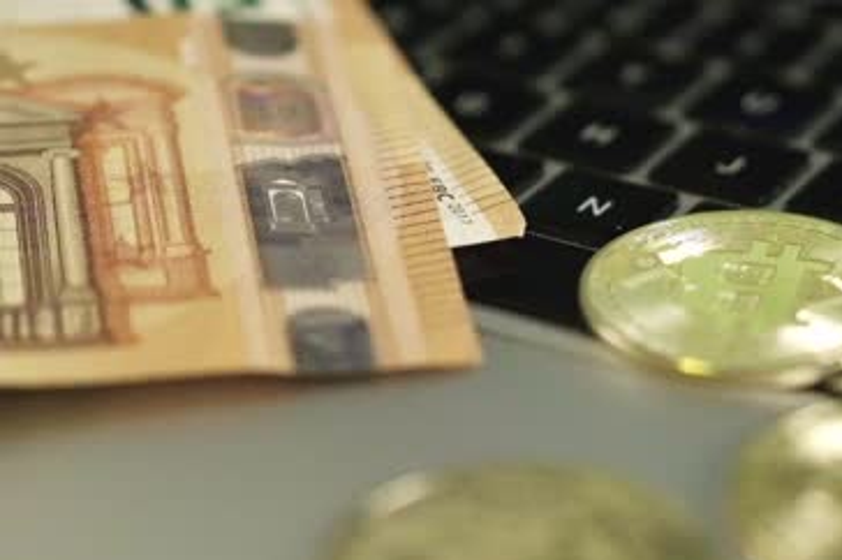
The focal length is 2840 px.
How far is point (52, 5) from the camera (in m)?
0.336
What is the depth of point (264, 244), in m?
0.292
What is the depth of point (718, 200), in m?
0.311
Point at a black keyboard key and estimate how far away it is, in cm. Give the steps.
Position in the image: (732, 170)
Opposite edges: (658, 167), (801, 170)
Apparent size = √((801 - 658)² + (170 - 167)²) = 143 px
True size ≈ 1.6 cm
Distance from the camera = focal length · true size / apparent size = 2840 · 1.6 / 143 = 31.8 cm
